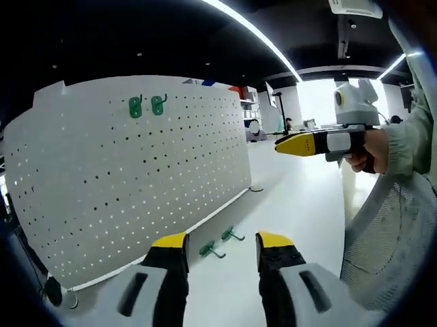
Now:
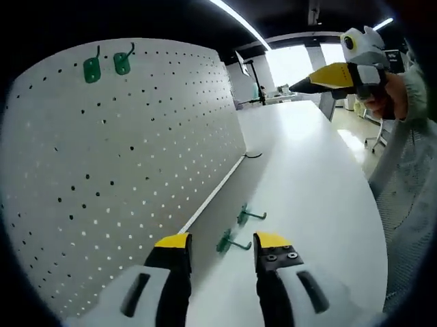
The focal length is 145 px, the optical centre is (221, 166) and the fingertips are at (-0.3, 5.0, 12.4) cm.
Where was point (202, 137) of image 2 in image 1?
[211, 170]
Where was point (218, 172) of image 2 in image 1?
[220, 198]
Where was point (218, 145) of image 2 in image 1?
[225, 178]
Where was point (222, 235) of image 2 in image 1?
[206, 243]
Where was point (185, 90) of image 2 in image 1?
[205, 130]
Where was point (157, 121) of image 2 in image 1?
[179, 153]
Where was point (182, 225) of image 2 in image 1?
[180, 232]
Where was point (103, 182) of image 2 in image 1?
[125, 192]
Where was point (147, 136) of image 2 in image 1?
[169, 163]
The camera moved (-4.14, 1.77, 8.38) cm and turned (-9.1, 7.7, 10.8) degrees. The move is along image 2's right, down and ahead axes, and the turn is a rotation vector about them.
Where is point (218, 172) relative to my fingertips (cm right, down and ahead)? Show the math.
In image 1: (220, 198)
Lens distortion: small
With the camera's turn undone = (220, 198) rotated by (9.1, -7.7, -10.8) degrees = (205, 176)
Shift in x = 205 − 218 = -13 px
Pixels from centre = 205 − 221 = -16 px
Depth = (focal length × move right − pixels from centre × move ahead) / shift = (145 × (-4.14) − (-16) × 8.38) / (-13) = (-600.3 − (-134.08)) / (-13) = -466.22 / (-13) = 35.9 cm
Right of the camera ≈ -0.6 cm
Down from the camera ≈ 1.3 cm
Offset = (right, down, depth) − fingertips = (-0.6, 1.3, 35.9) − (-0.3, 5.0, 12.4) = (-0.3, -3.7, 23.5) cm
Would closing now pinch that exact spot? no
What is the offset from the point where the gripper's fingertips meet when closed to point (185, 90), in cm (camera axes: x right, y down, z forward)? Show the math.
In image 1: (205, 130)
Lens distortion: too large to triangulate
Depth ≈ 25.3 cm
Right of the camera ≈ -7.1 cm
Down from the camera ≈ -15.0 cm
Offset = (right, down, depth) − fingertips = (-7.1, -15.0, 25.3) − (-0.3, 5.0, 12.4) = (-6.8, -20.0, 12.9) cm
Would closing now pinch that exact spot? no
